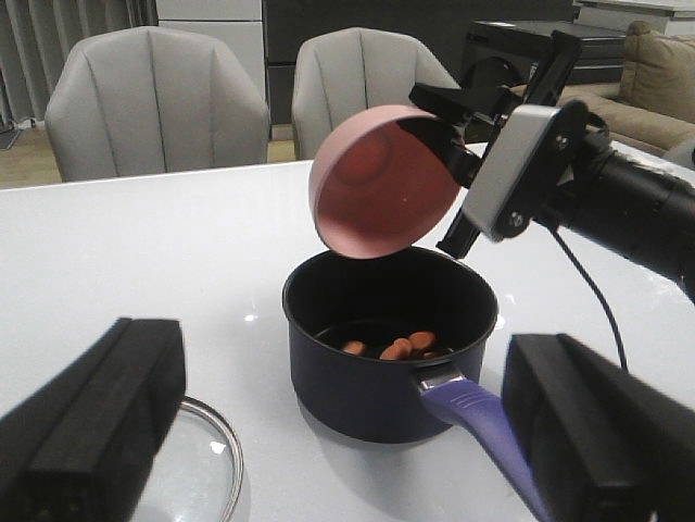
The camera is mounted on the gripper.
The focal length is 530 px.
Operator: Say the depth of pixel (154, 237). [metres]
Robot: 0.683 metres
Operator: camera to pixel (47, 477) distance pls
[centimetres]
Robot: 6.8 centimetres
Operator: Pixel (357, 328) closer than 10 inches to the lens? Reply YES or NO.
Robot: NO
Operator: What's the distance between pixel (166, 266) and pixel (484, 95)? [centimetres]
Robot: 42.3 centimetres
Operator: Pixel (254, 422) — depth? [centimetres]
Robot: 41.5 centimetres
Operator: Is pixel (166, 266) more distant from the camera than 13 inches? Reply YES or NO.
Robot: YES
